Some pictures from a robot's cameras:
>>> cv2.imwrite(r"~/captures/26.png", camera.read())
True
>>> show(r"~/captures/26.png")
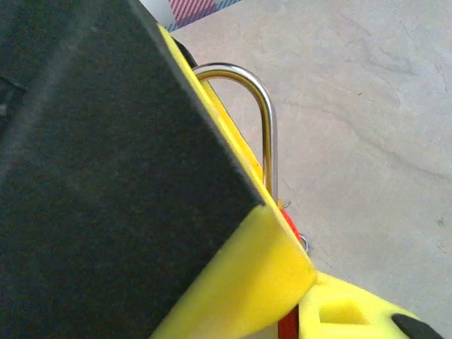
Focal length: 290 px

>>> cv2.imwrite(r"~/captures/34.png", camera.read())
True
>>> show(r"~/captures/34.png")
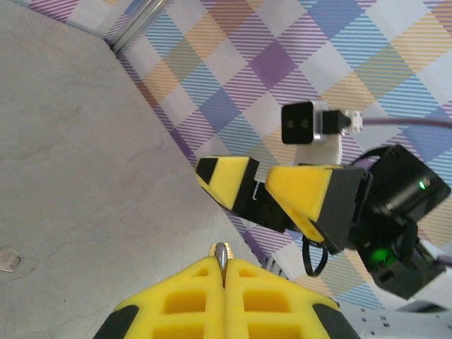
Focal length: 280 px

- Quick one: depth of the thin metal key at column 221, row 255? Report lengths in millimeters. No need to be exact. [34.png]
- The thin metal key at column 221, row 255 has a depth from the camera of 89 mm.
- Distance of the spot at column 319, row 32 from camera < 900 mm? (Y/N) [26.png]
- Y
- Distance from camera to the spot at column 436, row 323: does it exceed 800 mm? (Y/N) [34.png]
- N
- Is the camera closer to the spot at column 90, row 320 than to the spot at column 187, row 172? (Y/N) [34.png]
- Y
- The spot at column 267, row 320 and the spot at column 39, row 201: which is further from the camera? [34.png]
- Depth comparison of the spot at column 267, row 320 and the spot at column 39, row 201: the farther is the spot at column 39, row 201.
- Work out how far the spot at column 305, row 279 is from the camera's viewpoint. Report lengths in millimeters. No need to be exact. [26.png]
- The picture puts the spot at column 305, row 279 at a depth of 61 mm.
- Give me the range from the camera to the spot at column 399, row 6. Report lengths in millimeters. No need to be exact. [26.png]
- Relative to the camera, the spot at column 399, row 6 sits at a depth of 451 mm.
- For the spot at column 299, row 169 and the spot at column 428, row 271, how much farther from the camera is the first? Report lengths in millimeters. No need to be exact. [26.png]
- The extra depth of the spot at column 299, row 169 over the spot at column 428, row 271 is 79 mm.
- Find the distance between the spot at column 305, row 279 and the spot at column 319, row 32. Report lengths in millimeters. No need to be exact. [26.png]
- The distance of the spot at column 305, row 279 from the spot at column 319, row 32 is about 475 mm.
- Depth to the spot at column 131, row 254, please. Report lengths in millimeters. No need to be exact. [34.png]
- The camera is separated from the spot at column 131, row 254 by 378 mm.
